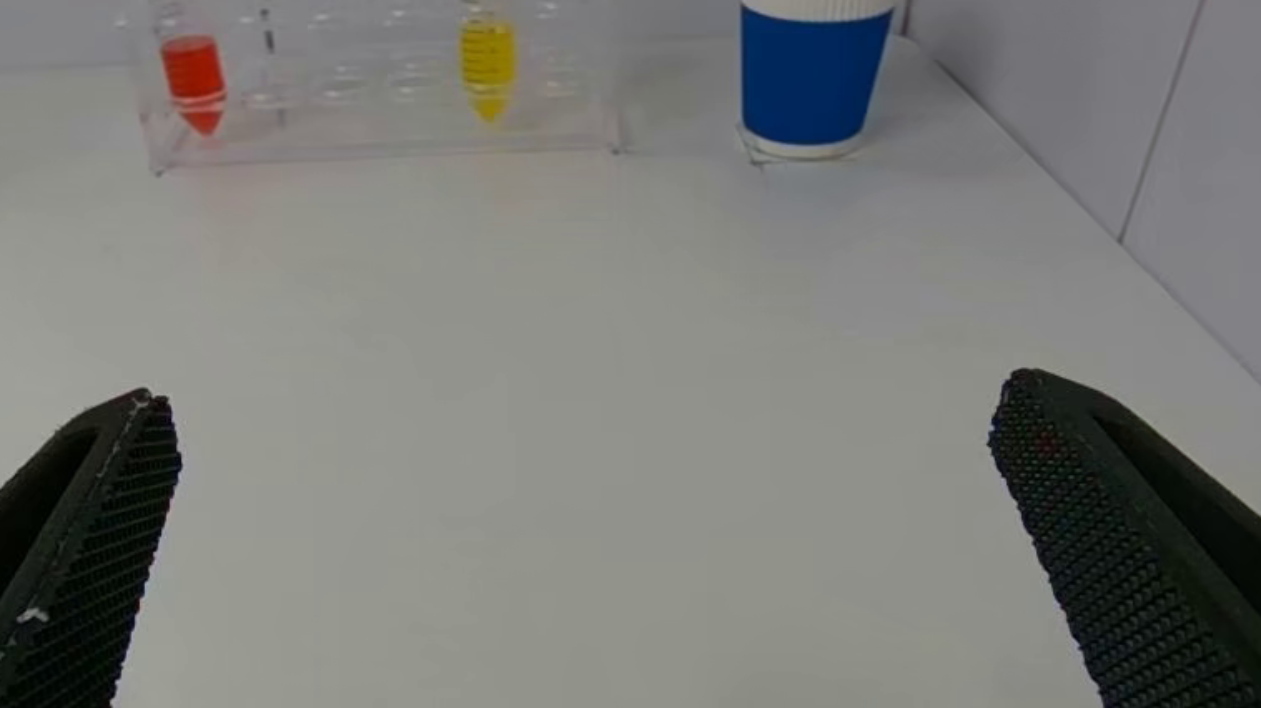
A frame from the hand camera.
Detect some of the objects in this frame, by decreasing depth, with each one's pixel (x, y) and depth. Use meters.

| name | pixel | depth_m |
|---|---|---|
| red liquid tube | [192, 63] | 0.524 |
| yellow liquid tube | [486, 45] | 0.520 |

